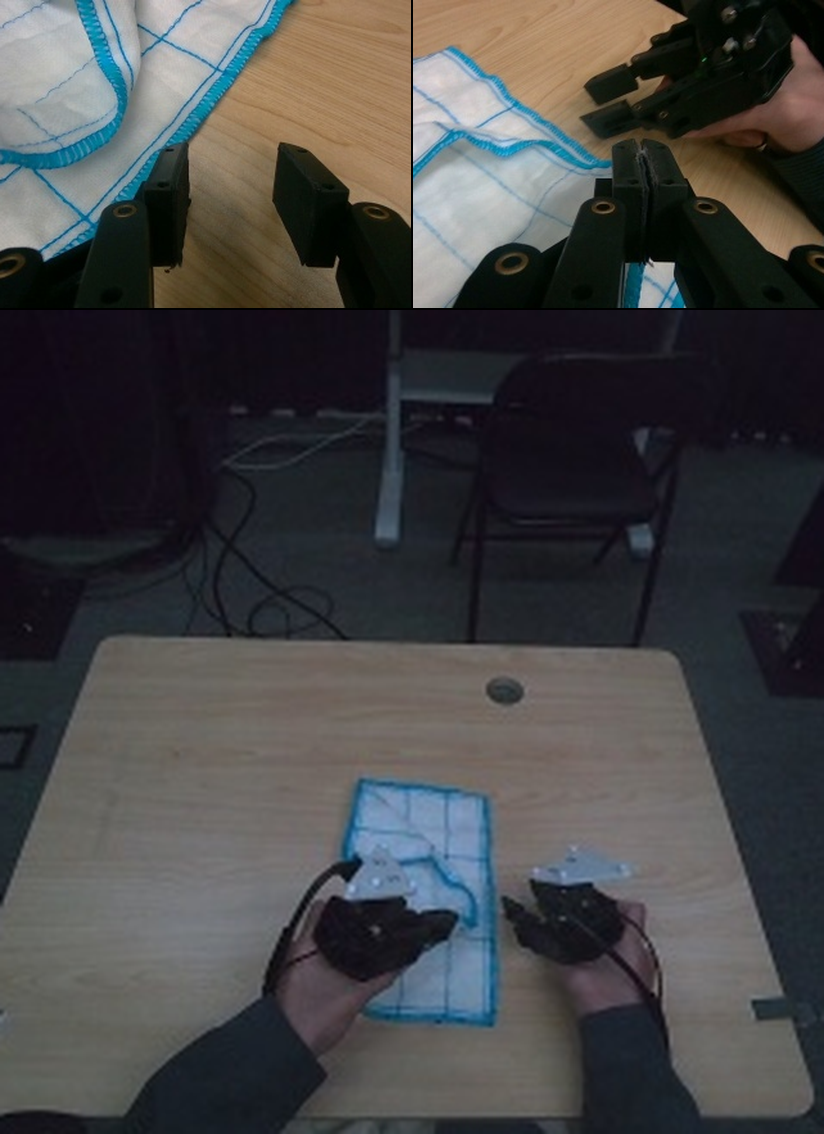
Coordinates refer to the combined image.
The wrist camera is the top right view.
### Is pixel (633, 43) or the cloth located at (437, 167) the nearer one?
The cloth located at (437, 167).

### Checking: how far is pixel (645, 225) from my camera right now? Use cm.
8.4cm.

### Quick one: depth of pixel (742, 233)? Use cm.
6.3cm.

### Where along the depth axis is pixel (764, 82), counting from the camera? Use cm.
15.6cm.

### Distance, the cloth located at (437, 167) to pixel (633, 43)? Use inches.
9.6in.

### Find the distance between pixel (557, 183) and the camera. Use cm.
19.1cm.

